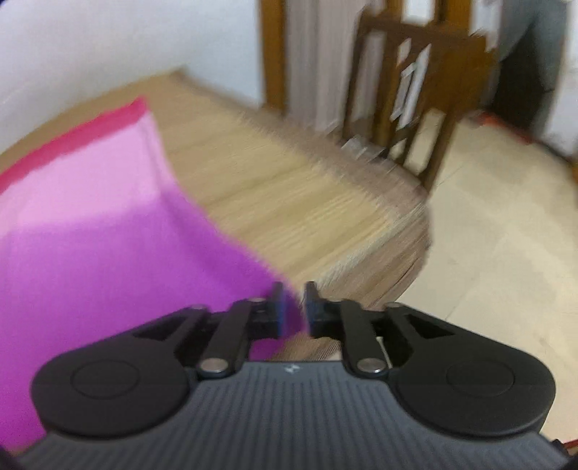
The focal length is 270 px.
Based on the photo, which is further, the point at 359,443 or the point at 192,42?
the point at 192,42

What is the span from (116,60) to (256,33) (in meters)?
0.515

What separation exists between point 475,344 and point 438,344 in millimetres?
12

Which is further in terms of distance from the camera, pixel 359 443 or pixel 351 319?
pixel 351 319

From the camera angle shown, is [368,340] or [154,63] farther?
[154,63]

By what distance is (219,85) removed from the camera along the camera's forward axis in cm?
82.3

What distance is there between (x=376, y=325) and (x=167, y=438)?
76 millimetres

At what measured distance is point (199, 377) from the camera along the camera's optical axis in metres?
0.057

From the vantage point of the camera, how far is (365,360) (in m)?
0.061

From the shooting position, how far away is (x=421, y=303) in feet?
2.901

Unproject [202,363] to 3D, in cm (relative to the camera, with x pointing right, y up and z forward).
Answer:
(-2.3, -3.0, 6.0)

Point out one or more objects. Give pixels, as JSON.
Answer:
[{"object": "tiled floor", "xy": [488, 235]}, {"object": "cloth", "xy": [108, 235]}, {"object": "wooden chair", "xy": [415, 90]}]

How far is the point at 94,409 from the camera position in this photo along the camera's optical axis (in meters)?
0.038

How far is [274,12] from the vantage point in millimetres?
749

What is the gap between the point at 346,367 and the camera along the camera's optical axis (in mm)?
61

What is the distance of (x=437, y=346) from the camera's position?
0.207 ft

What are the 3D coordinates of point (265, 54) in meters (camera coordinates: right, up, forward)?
(-0.115, 0.737, 0.861)

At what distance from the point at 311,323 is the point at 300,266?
8.3 cm
